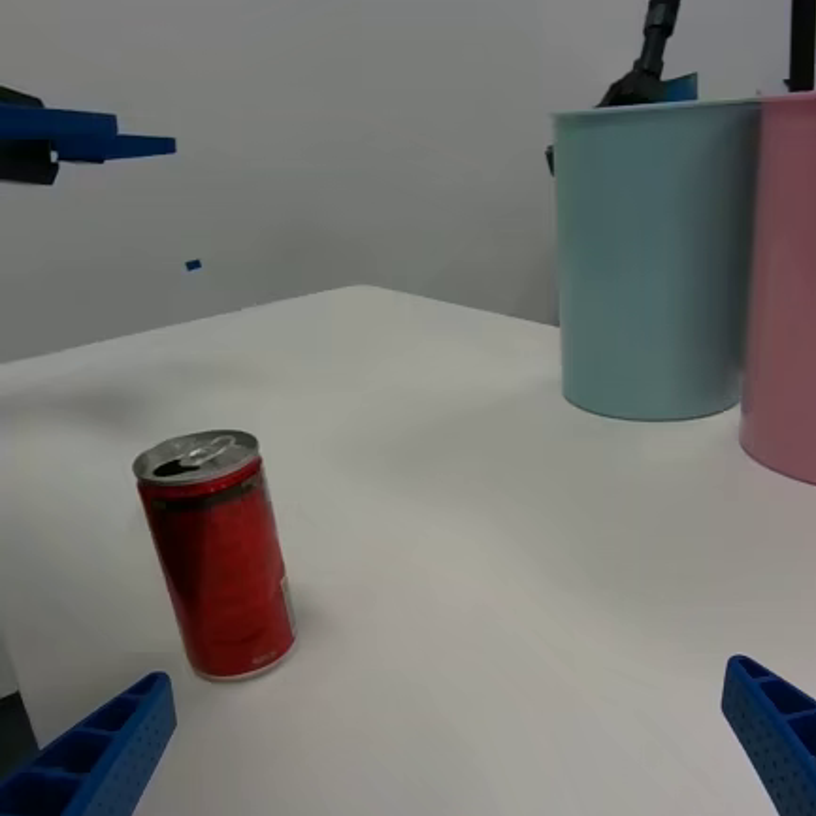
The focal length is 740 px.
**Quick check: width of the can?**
5.0 cm

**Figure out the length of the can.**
11.0 cm

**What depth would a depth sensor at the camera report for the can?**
30.5 cm

